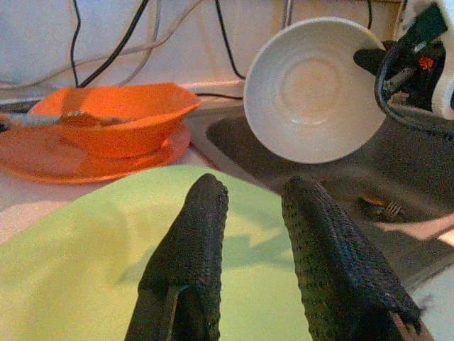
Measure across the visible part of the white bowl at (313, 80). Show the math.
Actual span ≈ 18.0 cm
Endpoints: (312, 19), (315, 163)
Span in the image = √((315 - 312)² + (163 - 19)²) = 144 px
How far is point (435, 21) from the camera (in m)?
0.24
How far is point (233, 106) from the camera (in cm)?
55.2
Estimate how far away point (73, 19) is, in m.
0.43
